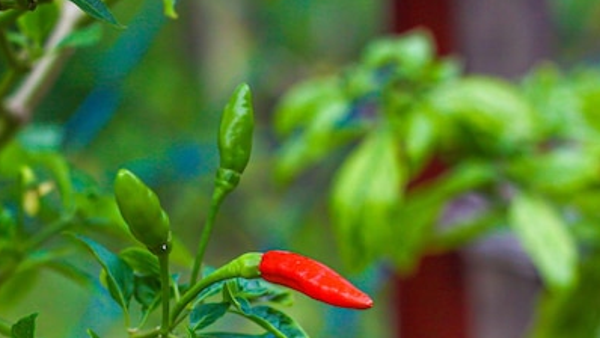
The true width of the green plant stem located at (207, 231) is 0.002 m.
Side to side, the width of the pale green leaf located at (367, 199) is about 0.025 m.
Along its longest axis, the pale green leaf located at (367, 199) measures 0.053 m.
Depth-wise, of the pale green leaf located at (367, 199) and the green plant stem located at (207, 231), the nearer is the green plant stem.
